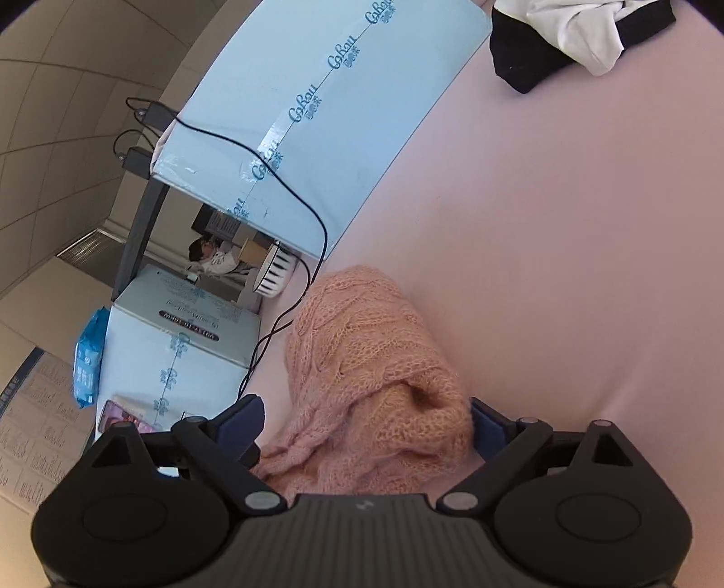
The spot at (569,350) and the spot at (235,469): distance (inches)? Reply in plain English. It's about 5.2 inches.
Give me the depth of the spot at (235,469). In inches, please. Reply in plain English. 2.5 inches from the camera.
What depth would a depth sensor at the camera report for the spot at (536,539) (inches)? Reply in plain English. It's roughly 1.7 inches from the lens.
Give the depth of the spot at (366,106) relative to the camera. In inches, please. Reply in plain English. The camera is 14.7 inches from the spot at (366,106).
